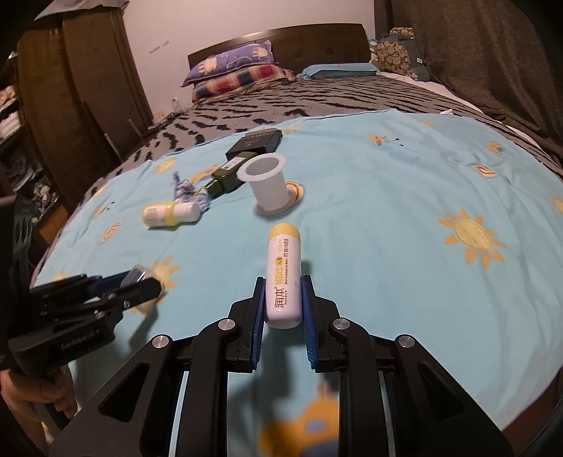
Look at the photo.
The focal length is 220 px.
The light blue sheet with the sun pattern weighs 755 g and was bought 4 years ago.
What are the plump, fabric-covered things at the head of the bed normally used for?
Resting your head on
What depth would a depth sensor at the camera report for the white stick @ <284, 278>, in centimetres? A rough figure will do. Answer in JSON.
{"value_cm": 11}
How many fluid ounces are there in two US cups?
16 fluid ounces
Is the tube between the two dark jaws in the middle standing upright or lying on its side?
Upright
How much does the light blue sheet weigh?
The light blue sheet weighs 755 g.
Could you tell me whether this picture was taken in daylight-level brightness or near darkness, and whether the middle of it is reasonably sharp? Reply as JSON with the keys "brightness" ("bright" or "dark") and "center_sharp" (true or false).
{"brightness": "bright", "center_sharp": true}
